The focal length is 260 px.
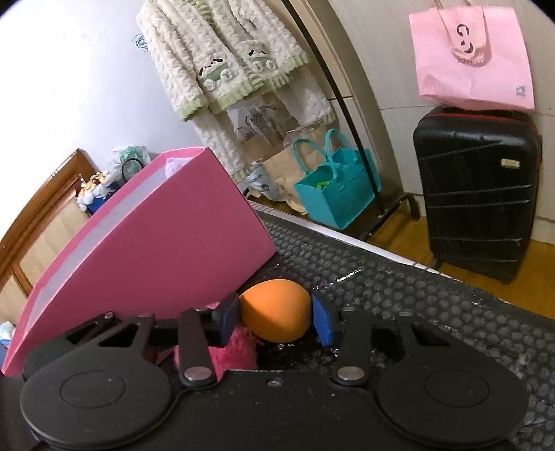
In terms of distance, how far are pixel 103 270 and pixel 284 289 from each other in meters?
0.123

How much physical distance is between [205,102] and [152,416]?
94.0 centimetres

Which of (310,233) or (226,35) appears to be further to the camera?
(226,35)

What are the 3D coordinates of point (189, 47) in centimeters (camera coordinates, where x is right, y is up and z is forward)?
(-30.4, 69.9, 69.9)

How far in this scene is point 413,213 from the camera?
960mm

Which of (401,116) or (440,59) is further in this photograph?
(401,116)

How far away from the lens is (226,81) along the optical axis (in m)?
0.786

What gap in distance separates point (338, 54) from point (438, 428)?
1131 millimetres

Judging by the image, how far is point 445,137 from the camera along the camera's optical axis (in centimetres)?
47.9

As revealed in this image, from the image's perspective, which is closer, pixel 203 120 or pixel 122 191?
pixel 122 191

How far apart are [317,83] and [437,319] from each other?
1.143 m

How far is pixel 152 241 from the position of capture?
164mm

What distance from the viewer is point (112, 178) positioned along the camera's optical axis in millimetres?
1101

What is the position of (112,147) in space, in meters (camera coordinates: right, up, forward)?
(-0.916, 0.533, 1.189)

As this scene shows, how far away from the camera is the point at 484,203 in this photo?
0.487 metres

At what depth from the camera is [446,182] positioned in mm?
552

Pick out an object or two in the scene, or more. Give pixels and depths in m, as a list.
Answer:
- orange egg-shaped sponge [276,314]: 0.130 m

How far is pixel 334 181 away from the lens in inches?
33.72
